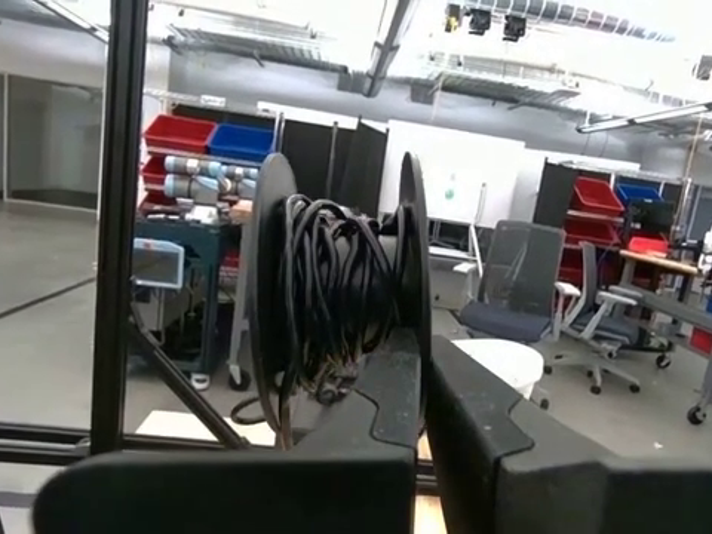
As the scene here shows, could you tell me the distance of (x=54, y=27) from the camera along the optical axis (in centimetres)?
528.9

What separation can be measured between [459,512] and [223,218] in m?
2.538

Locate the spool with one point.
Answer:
(331, 297)

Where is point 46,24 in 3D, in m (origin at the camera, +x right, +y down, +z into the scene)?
(-3.333, -2.618, 5.282)

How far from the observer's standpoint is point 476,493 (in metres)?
0.066

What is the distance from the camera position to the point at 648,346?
382.6cm

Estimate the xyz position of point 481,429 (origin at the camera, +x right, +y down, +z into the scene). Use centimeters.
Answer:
(1.7, 2.2, 6.4)

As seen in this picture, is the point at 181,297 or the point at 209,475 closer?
the point at 209,475

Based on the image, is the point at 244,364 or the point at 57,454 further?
the point at 244,364

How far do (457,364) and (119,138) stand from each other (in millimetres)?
669

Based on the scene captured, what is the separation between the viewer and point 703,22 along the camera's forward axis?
12.603 ft

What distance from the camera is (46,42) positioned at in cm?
531.1

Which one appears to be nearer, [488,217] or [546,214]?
[546,214]

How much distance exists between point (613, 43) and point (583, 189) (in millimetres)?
1380

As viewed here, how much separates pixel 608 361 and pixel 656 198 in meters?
1.782

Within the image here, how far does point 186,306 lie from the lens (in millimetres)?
2764

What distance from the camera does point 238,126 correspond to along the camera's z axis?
3.734 m

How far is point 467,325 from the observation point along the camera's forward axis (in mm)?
2815
